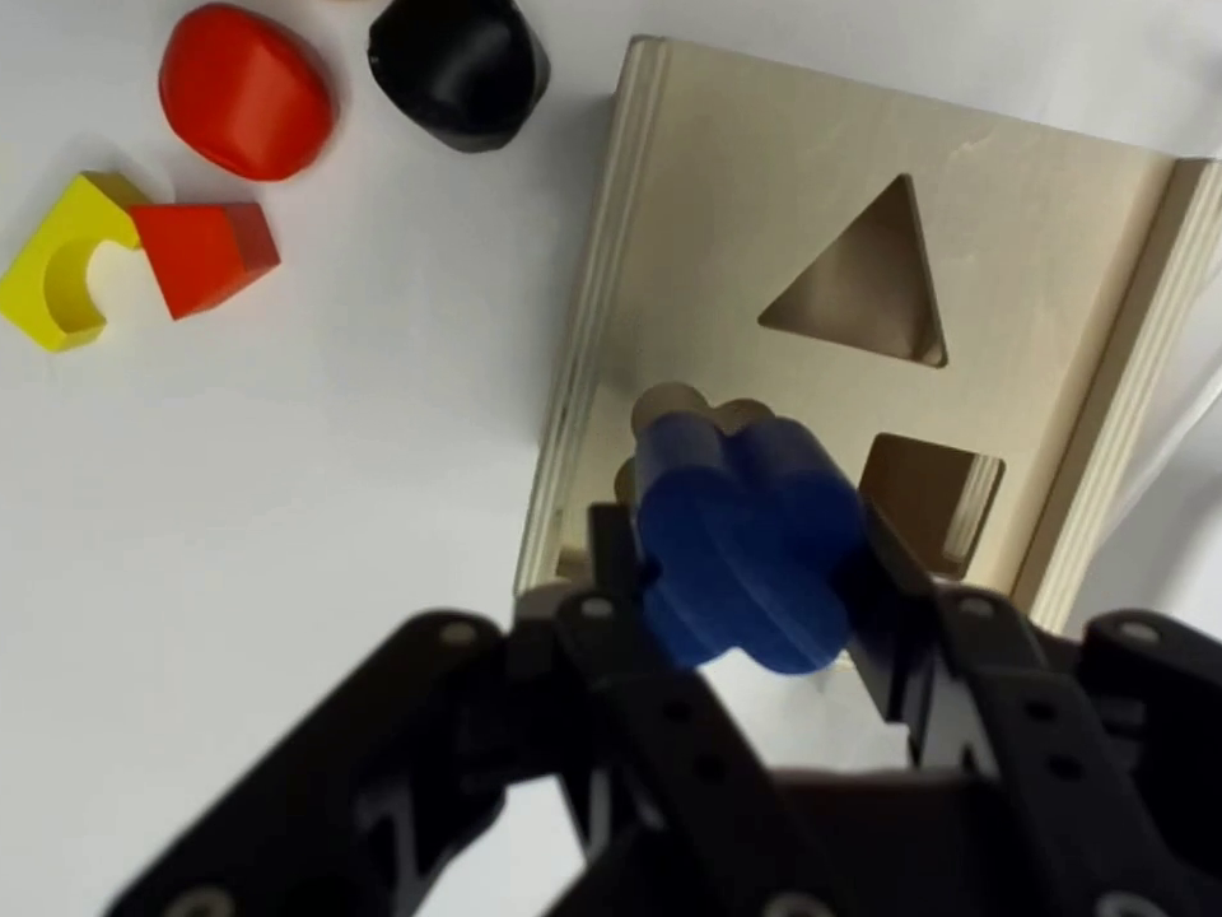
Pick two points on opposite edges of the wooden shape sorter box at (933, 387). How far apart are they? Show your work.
Real span ≈ 14.0 cm
Edges: (572, 309), (1137, 431)
Span in the image = √((1137 − 572)² + (431 − 309)²) = 578 px
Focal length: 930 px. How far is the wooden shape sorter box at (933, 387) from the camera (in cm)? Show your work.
Distance from the camera = focal length × real span ÷ span in the image = 930 × 14.0 ÷ 578 = 22.5 cm
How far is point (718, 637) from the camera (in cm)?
15.5
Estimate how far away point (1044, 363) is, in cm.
23.0
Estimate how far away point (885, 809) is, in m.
0.092
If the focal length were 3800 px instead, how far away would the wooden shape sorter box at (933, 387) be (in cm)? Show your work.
Distance from the camera = focal length × real span ÷ span in the image = 3800 × 14.0 ÷ 578 = 92.0 cm
